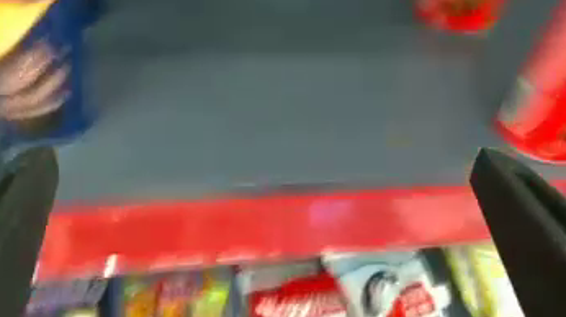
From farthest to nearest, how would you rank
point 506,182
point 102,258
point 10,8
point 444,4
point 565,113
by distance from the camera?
1. point 444,4
2. point 565,113
3. point 102,258
4. point 10,8
5. point 506,182

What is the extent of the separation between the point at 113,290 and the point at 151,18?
36.6cm

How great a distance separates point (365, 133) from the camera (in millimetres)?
374

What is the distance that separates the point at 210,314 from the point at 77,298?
17.0cm

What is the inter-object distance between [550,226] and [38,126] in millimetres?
274

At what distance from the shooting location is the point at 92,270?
0.30 m

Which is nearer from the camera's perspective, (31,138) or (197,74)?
(31,138)

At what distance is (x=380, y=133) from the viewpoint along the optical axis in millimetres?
376

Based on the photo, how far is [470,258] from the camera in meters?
0.82

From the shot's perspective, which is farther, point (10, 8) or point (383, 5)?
point (383, 5)

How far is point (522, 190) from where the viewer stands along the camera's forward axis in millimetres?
116

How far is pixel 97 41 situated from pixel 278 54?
14.2cm

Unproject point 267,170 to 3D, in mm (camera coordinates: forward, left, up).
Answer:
(331, 9, -8)

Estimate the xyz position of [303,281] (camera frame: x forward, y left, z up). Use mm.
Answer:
(721, -27, -165)

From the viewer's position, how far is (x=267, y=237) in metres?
0.33

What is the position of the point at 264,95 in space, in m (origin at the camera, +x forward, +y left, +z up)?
(0.393, 0.014, 0.045)

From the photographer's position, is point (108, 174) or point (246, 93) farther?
point (246, 93)

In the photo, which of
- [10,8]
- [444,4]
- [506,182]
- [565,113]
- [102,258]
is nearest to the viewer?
[506,182]

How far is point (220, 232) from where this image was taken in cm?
31.5

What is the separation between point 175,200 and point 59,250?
0.07 metres

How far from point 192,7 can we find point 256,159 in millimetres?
200

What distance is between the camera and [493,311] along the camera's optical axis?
0.78m

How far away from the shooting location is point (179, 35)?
440 millimetres
